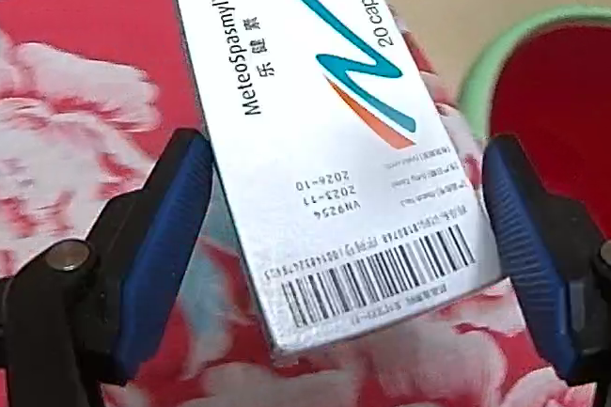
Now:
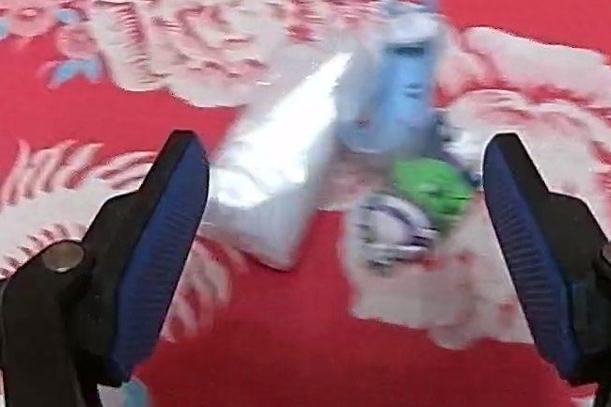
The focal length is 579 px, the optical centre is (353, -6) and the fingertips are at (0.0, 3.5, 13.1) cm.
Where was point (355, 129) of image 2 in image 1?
out of view
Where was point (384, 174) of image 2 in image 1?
out of view
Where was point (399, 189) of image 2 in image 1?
out of view
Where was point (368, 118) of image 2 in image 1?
out of view
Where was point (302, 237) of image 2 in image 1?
out of view
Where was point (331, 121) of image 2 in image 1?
out of view
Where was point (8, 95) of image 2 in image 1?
out of view
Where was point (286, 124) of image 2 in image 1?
out of view
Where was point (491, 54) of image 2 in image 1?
[34, 66]
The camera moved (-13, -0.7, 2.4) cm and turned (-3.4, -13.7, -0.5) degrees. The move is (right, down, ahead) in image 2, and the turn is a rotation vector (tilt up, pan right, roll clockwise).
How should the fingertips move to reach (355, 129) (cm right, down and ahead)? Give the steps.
In image 1: out of view, so can't triangulate
Estimated depth ≈ 16.5 cm
Right of the camera = (x - centre x) · depth / focal length = (355 - 353) · 16.5 / 579 = 0.1 cm
Down from the camera = (y - centre y) · depth / focal length = (129 - (-6)) · 16.5 / 579 = 3.8 cm
Offset = (right, down, depth) - fingertips = (0.1, 3.8, 16.5) - (0.0, 3.5, 13.1) = (0.1, 0.3, 3.4) cm
Between the fingers? no
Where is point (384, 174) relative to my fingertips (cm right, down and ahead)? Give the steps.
In image 1: out of view, so can't triangulate
Estimated depth ≈ 16.4 cm
Right of the camera ≈ 0.9 cm
Down from the camera ≈ 5.3 cm
Offset = (right, down, depth) - fingertips = (0.9, 5.3, 16.4) - (0.0, 3.5, 13.1) = (0.9, 1.8, 3.3) cm
Between the fingers? no
